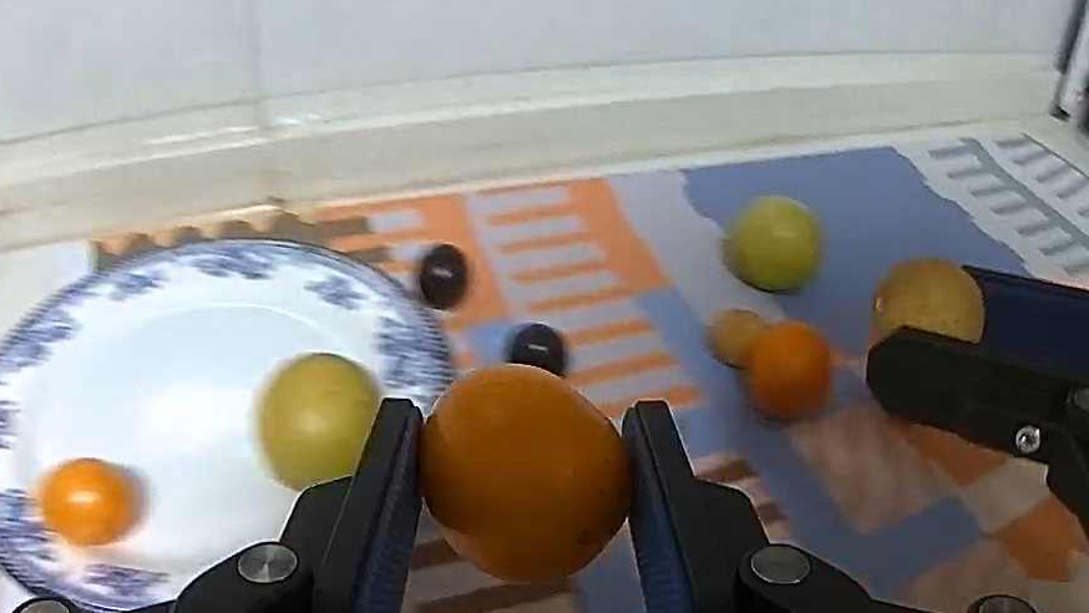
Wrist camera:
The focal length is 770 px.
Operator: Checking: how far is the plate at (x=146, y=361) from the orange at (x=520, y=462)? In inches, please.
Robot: ~10.6 inches
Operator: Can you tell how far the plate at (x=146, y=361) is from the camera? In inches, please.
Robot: The depth is 12.3 inches.
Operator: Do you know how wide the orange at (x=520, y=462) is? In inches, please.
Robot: 1.3 inches wide.
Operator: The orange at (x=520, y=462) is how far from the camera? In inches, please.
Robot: I'd estimate 4.1 inches.
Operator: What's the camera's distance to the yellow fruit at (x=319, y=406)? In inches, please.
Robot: 9.8 inches from the camera.
